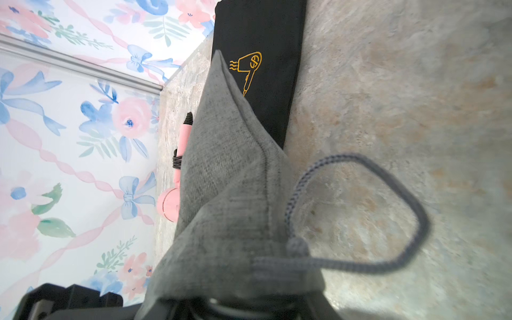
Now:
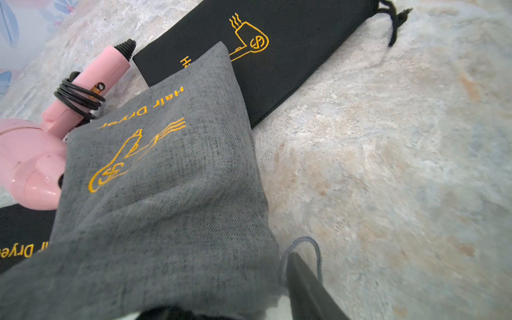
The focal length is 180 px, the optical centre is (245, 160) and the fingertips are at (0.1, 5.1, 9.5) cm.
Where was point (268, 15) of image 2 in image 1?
[248, 41]
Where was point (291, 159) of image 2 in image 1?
[305, 114]
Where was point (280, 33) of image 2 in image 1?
[262, 43]
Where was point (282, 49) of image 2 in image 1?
[269, 50]
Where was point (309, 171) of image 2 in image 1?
[321, 113]
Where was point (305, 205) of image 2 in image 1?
[328, 139]
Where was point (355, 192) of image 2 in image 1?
[360, 105]
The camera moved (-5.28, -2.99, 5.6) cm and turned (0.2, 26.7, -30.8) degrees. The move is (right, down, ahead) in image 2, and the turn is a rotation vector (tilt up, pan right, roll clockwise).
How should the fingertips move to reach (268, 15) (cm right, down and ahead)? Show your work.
Same point in image 1: (248, 41)
Lens distortion: small, but non-square pixels can throw off triangulation
Estimated depth ≈ 20.5 cm
Right of the camera ≈ 2.7 cm
Down from the camera ≈ -15.4 cm
Offset = (right, down, depth) - fingertips = (2.7, -15.4, 20.5) - (0.1, 5.1, 9.5) = (2.6, -20.5, 11.0) cm
Is that point where the fingertips would close? no
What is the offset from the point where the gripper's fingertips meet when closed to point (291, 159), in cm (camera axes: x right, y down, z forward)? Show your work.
Same point in image 1: (305, 114)
Lens distortion: small
Without the rotation = (305, 114) rotated by (-0.2, -26.7, 30.8) degrees = (237, 131)
Disparity in x = 237 - 291 = -54 px
Pixels from centre = 237 - 245 = -8 px
Depth = (focal length * move right - pixels from centre * move ahead) / disparity = (180 * (-5.28) - (-8) * 5.6) / (-54) = (-950.4 - (-44.8)) / (-54) = -905.6 / (-54) = 16.8 cm
Right of the camera = (x - centre x) * depth / focal length = (291 - 245) * 16.8 / 180 = 4.3 cm
Down from the camera = (y - centre y) * depth / focal length = (159 - 160) * 16.8 / 180 = -0.1 cm
Offset = (right, down, depth) - fingertips = (4.3, -0.1, 16.8) - (0.1, 5.1, 9.5) = (4.2, -5.2, 7.3) cm
Is that point where the fingertips would close? no
